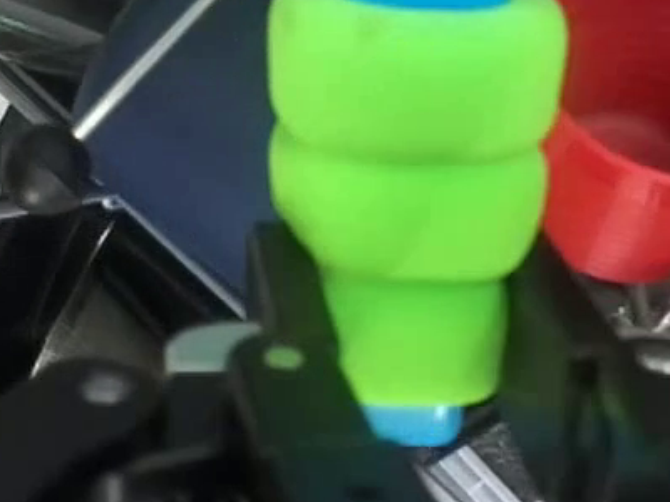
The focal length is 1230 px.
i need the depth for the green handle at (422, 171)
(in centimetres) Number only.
15.2
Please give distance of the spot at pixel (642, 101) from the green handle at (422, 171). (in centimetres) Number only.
21.4
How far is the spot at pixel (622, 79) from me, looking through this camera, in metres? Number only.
0.349
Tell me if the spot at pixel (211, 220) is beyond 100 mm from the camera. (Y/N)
Y
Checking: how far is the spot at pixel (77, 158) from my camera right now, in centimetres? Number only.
29.5
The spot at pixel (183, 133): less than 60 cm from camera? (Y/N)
Y
